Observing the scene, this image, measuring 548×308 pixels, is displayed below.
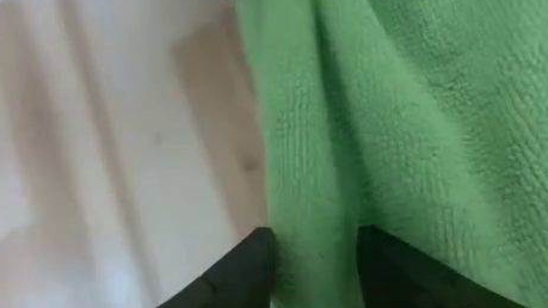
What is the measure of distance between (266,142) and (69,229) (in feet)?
0.35

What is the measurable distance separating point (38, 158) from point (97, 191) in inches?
1.53

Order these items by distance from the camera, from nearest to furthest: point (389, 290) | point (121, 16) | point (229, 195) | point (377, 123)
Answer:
point (389, 290) < point (377, 123) < point (229, 195) < point (121, 16)

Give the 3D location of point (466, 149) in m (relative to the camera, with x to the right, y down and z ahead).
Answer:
(0.051, -0.001, 0.103)

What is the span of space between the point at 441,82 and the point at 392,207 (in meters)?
0.04

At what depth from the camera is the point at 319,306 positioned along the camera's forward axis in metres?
0.10

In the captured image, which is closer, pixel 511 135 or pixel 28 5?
pixel 511 135

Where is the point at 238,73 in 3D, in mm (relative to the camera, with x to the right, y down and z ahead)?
(-14, -30, 149)

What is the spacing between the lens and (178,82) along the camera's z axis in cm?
15.8

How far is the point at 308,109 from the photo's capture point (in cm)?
10.7

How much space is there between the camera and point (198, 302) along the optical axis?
63mm

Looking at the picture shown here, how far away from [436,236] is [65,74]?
17.0 cm

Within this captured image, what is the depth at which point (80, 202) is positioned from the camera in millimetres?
166

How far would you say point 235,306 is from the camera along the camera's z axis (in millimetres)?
62

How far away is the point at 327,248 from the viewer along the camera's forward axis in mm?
100

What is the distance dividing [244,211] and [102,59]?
9.7 centimetres

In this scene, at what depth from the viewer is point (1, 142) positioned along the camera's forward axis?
0.617 ft

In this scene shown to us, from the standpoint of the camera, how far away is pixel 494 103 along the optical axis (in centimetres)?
10.2

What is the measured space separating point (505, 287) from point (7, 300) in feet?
0.65

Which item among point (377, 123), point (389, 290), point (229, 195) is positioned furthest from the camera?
point (229, 195)

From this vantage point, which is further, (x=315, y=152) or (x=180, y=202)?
(x=180, y=202)

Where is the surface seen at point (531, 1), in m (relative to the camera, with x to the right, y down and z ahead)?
(0.067, -0.039, 0.102)

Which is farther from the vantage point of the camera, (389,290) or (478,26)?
(478,26)
